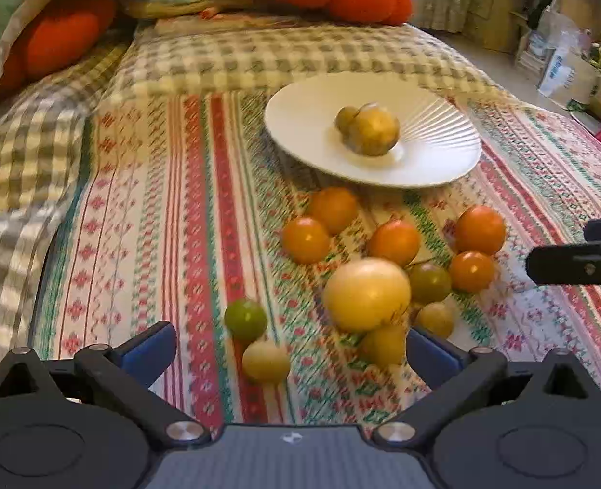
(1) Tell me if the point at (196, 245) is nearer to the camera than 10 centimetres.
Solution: No
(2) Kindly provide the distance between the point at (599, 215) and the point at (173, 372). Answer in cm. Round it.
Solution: 48
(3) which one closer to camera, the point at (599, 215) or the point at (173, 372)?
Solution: point at (173, 372)
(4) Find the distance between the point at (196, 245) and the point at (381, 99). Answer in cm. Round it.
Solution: 27
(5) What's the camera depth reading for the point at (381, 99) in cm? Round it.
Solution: 39
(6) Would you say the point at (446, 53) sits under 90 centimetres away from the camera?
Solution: Yes
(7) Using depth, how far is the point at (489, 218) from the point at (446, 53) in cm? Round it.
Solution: 34
